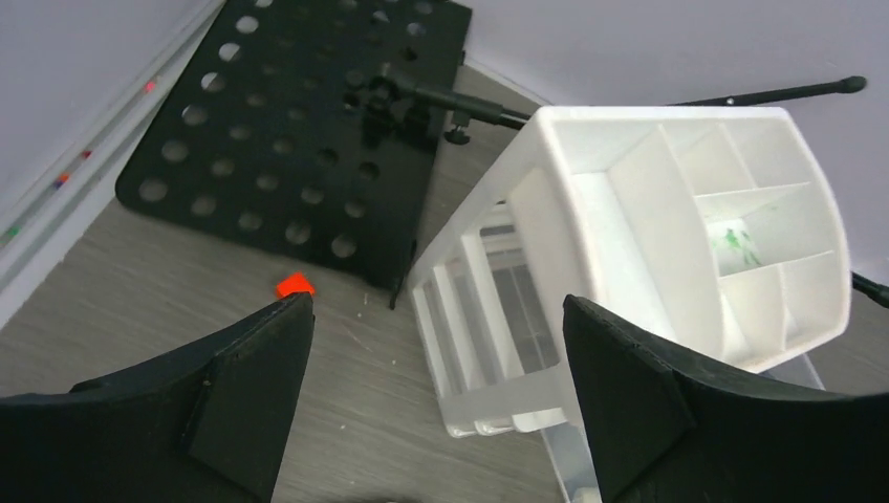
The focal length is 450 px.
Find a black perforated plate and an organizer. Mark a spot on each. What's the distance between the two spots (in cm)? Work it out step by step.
Black perforated plate: pixel (257, 167), depth ≈ 44.5 cm
Organizer: pixel (652, 210), depth ≈ 28.7 cm
Offset in the image plane ≈ 32.2 cm
Depth offset = 44.5 − 28.7 = 15.8 cm
Total distance = √(offset in the image plane² + depth offset²) = √(32.2² + 15.8²) = 35.9 cm
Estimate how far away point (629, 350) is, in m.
0.10
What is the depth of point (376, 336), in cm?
43.2
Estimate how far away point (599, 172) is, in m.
0.31
